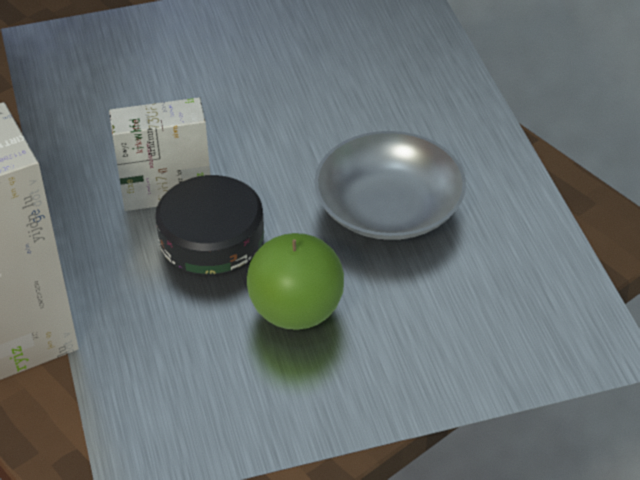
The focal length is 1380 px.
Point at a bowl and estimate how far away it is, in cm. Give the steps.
Pixel: (390, 184)
Edges: (315, 185), (465, 185)
Size in pixels = 465 − 315 = 150 px
Actual size ≈ 12.1 cm
Depth = focal length × actual size ÷ size in pixels = 1380 × 12.1 ÷ 150 = 111.3 cm
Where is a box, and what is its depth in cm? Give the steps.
Pixel: (158, 148)
Edges: (117, 160), (207, 147)
Size in pixels = √((207 − 117)² + (160 − 147)²) = 91 px
Actual size ≈ 7.2 cm
Depth = focal length × actual size ÷ size in pixels = 1380 × 7.2 ÷ 91 = 109.2 cm
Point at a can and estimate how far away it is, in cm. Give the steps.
Pixel: (210, 224)
Edges: (156, 224), (263, 224)
Size in pixels = 263 − 156 = 107 px
Actual size ≈ 8.4 cm
Depth = focal length × actual size ÷ size in pixels = 1380 × 8.4 ÷ 107 = 108.3 cm
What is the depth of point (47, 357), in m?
1.027
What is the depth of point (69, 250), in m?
1.110
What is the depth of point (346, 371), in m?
1.021
